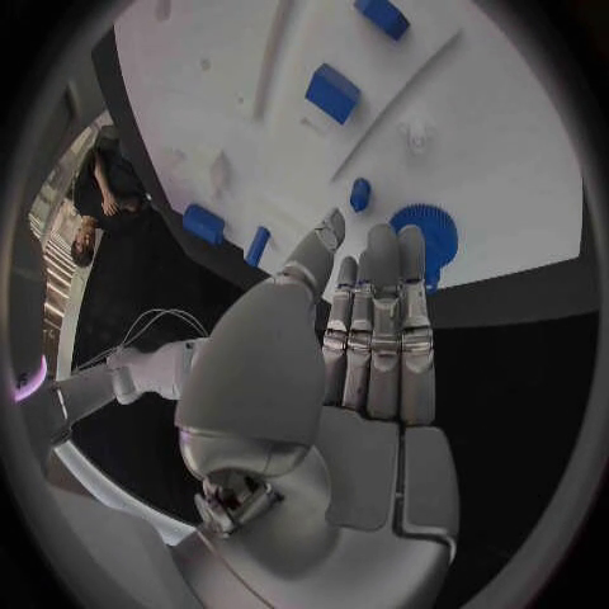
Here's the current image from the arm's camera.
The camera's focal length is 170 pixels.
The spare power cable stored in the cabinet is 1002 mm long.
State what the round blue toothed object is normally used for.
Meshing with other gears to transmit rotation
In this picture, how far from the camera is the point at (338, 183) in cm?
12.0
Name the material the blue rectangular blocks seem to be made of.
Plastic
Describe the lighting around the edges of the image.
Dark, with heavy vignetting
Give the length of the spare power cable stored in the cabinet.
1002 mm
